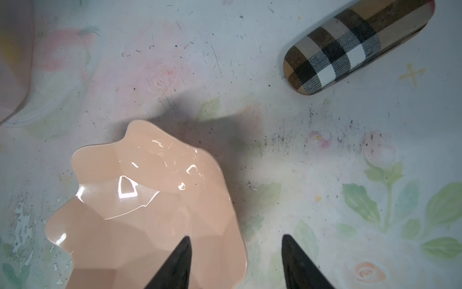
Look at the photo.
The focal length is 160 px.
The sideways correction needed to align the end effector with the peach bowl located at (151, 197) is 12.4 cm left.
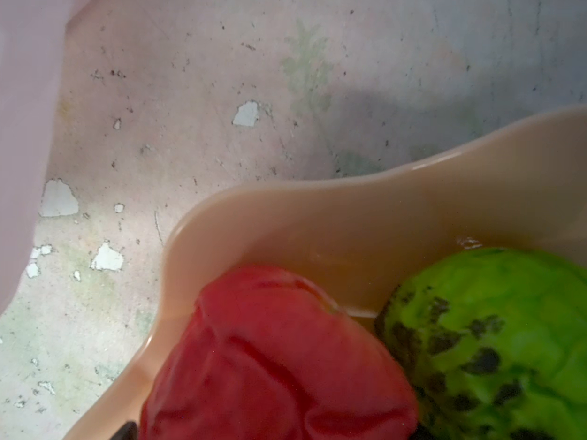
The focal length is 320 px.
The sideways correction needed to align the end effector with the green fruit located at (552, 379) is 6.5 cm right.
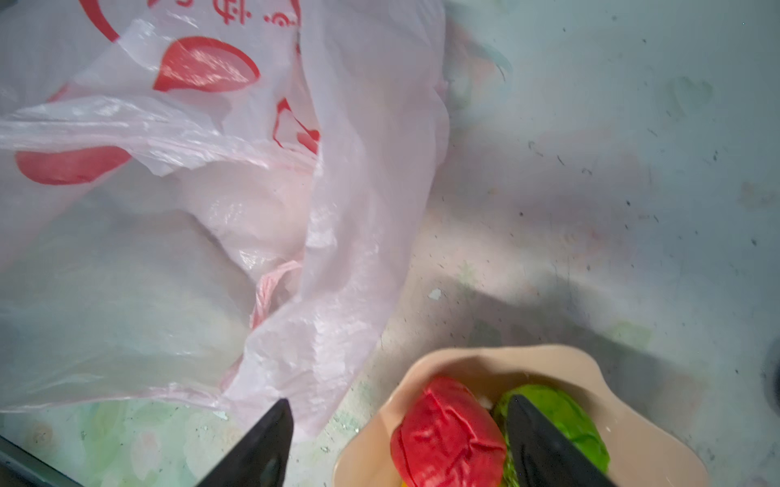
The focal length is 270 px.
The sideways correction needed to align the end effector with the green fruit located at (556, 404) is 11.1 cm right.
